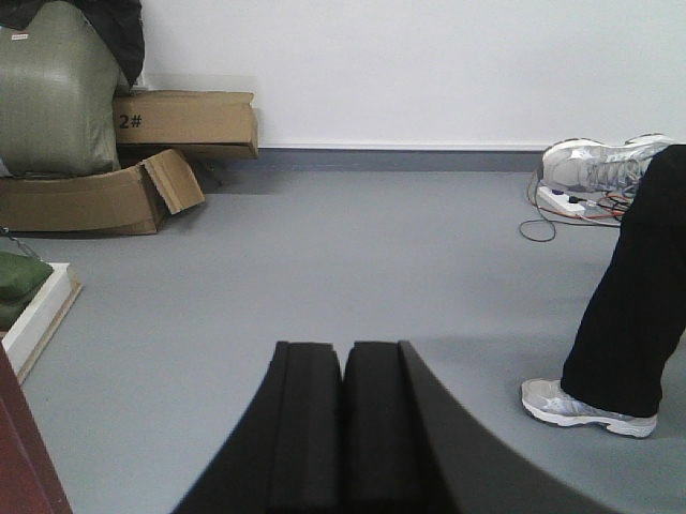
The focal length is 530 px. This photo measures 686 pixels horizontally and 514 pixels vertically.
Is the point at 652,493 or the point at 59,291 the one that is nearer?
the point at 652,493

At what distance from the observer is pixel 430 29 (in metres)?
2.069

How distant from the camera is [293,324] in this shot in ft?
4.942

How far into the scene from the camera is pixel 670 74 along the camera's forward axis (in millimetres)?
2166

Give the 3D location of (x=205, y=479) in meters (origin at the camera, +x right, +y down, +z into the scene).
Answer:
(-0.020, 0.035, 0.078)

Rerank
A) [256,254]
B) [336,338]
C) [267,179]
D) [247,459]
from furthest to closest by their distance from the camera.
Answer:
[267,179]
[256,254]
[336,338]
[247,459]

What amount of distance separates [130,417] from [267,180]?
4.228 feet

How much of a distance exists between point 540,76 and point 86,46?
1700 mm

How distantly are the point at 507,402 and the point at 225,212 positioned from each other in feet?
4.115

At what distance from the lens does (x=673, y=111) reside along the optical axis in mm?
2252

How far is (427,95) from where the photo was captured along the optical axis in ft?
7.286

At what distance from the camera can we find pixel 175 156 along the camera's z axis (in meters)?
1.977

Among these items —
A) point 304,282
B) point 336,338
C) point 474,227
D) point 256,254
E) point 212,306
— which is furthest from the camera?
point 474,227

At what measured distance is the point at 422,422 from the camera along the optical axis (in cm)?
8.8

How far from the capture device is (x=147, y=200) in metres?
1.847

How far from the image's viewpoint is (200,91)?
84.91 inches

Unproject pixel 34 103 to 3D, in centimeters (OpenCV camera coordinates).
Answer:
(-94.4, -42.7, 165.0)

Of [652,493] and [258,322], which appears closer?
[652,493]

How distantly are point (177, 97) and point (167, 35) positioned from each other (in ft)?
0.869

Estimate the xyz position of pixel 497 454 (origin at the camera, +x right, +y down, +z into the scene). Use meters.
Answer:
(0.023, 0.032, 0.080)

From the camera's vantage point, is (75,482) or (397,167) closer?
(75,482)

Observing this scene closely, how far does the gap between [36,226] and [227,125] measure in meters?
0.743

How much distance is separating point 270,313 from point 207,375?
275 millimetres
